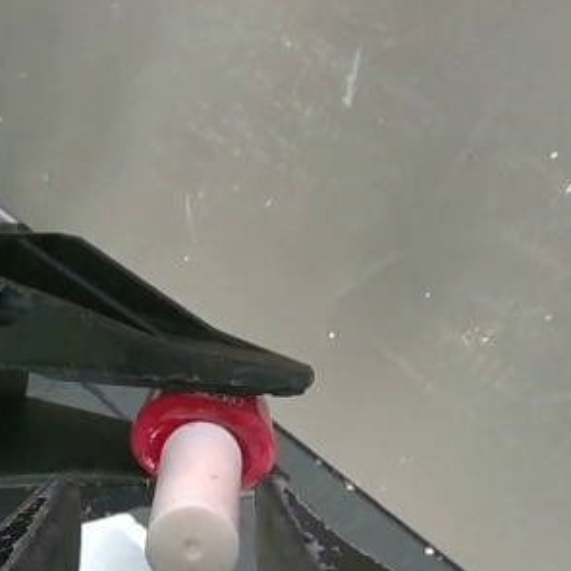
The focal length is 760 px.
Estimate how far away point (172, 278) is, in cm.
45.3
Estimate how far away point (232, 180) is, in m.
0.421
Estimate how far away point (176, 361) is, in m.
0.167
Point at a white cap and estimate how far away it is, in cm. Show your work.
Location: (193, 523)
Edges: (152, 504), (237, 508)
Size in pixels = √((237 - 152)² + (508 - 504)²) = 85 px
Physical size ≈ 1.4 cm
Depth = focal length · physical size / size in pixels = 760 · 1.4 / 85 = 12.5 cm
